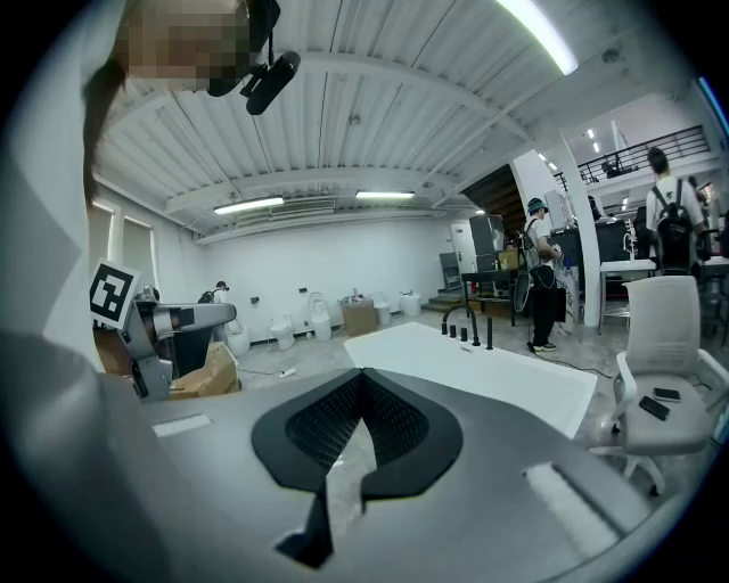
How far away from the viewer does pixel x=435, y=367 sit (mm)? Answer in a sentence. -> The range from the camera to pixel x=435, y=367 is 1052 millimeters.
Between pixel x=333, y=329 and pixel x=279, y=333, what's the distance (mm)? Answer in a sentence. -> From pixel x=333, y=329 to pixel x=279, y=333 it is 1220 millimeters.
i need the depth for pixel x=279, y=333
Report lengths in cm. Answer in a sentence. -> The range from the camera to pixel x=279, y=333 is 291.7 centimeters.
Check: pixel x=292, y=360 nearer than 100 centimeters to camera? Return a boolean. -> false
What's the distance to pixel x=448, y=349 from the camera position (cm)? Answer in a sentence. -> The camera is separated from pixel x=448, y=349 by 105.4 centimeters.
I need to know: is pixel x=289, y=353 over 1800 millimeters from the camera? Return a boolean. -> true
